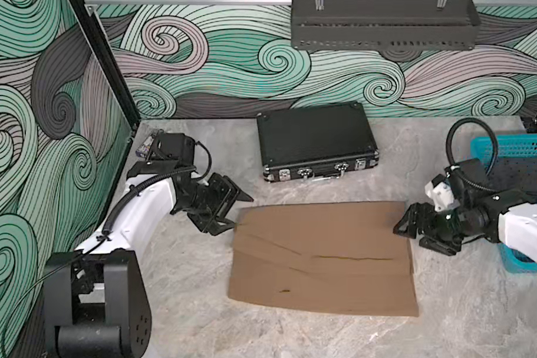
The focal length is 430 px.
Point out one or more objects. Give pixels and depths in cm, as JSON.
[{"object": "black hard case", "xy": [310, 143], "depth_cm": 109.0}]
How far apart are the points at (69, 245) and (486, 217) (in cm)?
88.2
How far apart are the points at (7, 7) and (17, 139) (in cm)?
23.9
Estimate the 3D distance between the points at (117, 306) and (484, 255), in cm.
78.5
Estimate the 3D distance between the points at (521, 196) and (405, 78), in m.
0.605
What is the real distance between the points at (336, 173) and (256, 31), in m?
0.407
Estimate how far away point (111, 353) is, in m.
0.463
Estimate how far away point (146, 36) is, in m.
1.072
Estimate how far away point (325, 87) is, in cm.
120.5
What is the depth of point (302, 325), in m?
0.869
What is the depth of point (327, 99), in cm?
122.6
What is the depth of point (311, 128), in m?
1.169
